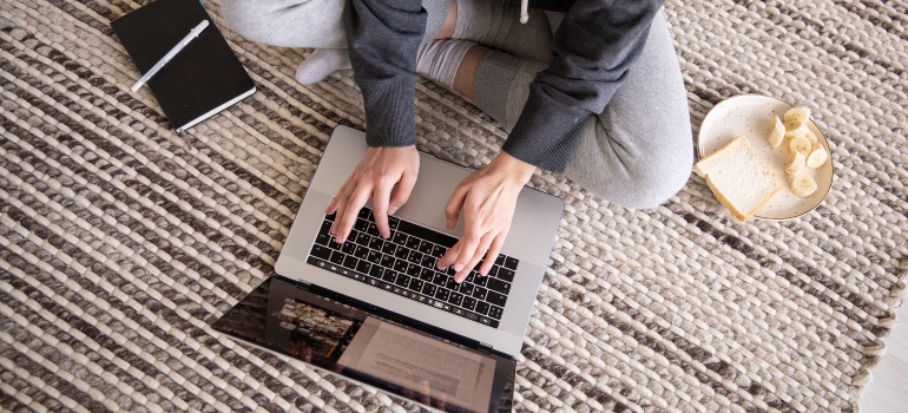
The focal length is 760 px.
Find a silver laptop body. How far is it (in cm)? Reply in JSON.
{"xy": [431, 216], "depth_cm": 102.9}
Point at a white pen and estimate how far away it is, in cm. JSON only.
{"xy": [171, 54], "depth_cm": 109.5}
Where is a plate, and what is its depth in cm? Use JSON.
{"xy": [756, 133], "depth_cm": 113.7}
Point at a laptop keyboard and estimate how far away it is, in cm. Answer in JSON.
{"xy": [413, 267], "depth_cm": 100.7}
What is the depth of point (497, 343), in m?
0.99
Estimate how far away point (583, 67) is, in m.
0.94
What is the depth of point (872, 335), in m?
1.11
